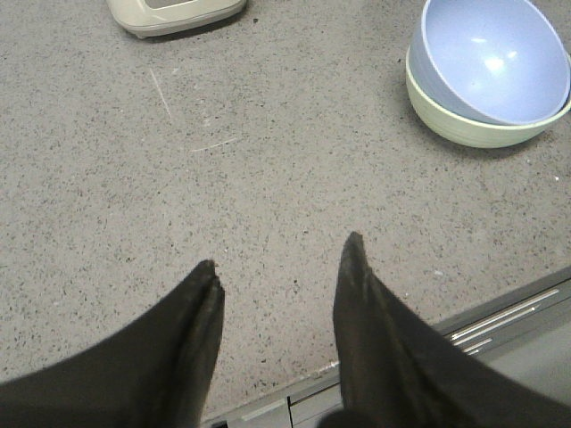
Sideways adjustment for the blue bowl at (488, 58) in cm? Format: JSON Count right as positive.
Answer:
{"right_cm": 18.5}
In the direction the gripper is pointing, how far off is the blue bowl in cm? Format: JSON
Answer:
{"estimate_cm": 31.3}
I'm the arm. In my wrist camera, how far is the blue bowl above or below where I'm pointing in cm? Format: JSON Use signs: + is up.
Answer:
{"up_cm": 4.8}
